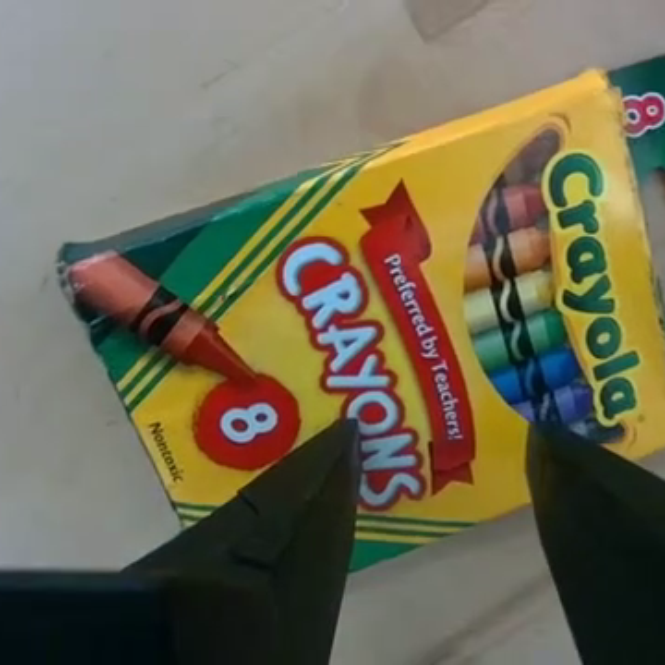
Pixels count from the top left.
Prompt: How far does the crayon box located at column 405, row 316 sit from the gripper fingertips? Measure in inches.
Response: 1.0 inches.

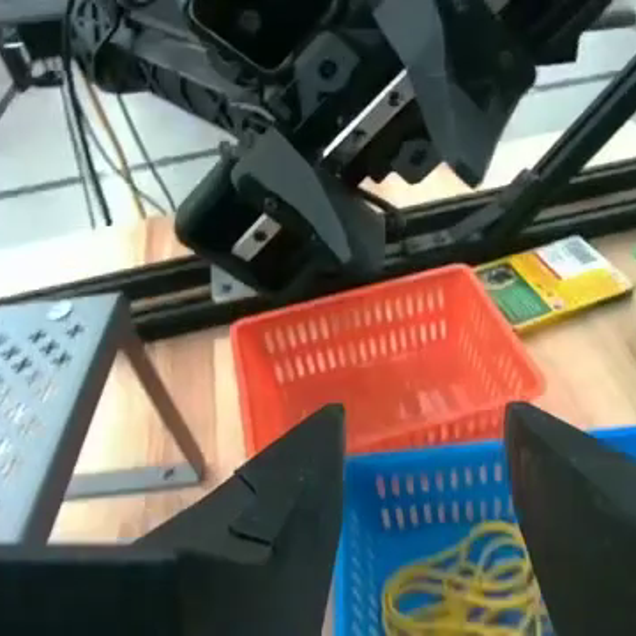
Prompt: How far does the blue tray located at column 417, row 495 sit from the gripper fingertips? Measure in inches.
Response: 7.1 inches.

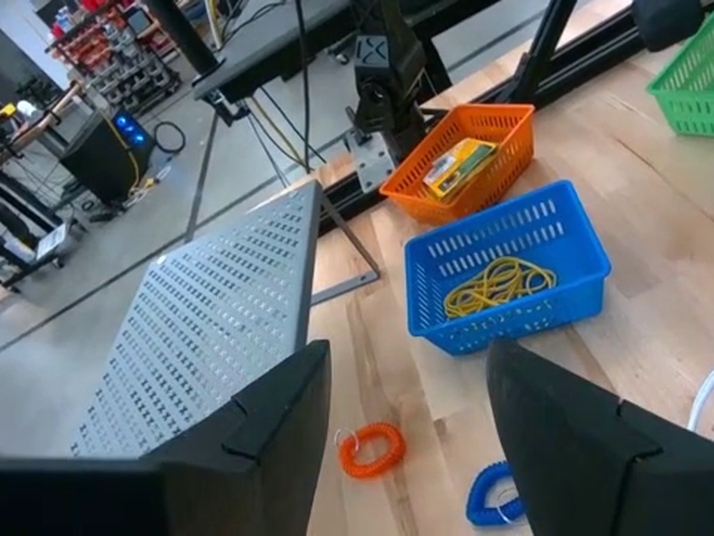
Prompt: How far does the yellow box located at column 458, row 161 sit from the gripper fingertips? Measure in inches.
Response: 17.2 inches.

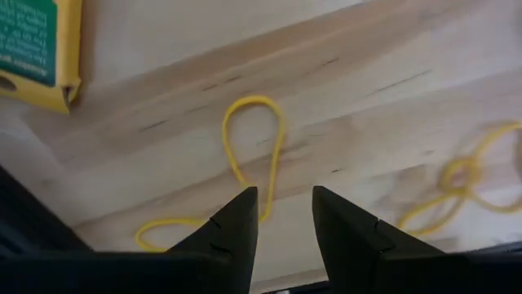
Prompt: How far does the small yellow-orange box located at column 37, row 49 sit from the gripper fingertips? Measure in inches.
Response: 4.3 inches.

